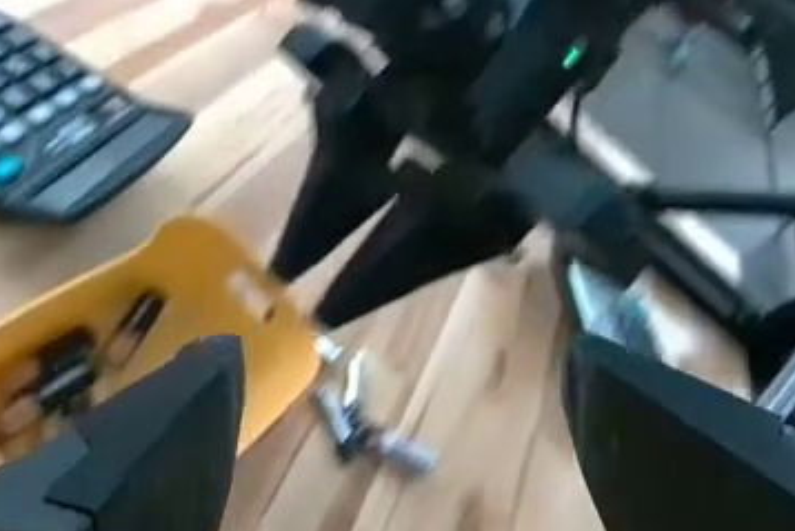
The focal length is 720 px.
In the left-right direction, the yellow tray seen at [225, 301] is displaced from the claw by 0.074 m to the left.
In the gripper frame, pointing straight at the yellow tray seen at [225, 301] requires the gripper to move down.
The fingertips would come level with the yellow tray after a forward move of 0.245 m.
